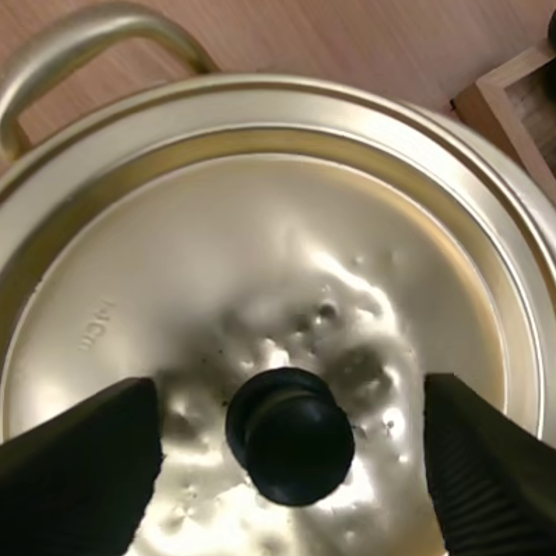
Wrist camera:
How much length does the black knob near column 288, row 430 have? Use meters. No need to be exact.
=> 0.03 m
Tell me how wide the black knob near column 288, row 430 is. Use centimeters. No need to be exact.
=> 2 cm
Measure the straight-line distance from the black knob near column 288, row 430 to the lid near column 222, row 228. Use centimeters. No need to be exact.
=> 5 cm
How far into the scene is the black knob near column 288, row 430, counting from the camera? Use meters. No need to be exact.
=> 0.11 m
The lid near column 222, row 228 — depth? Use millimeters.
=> 138 mm
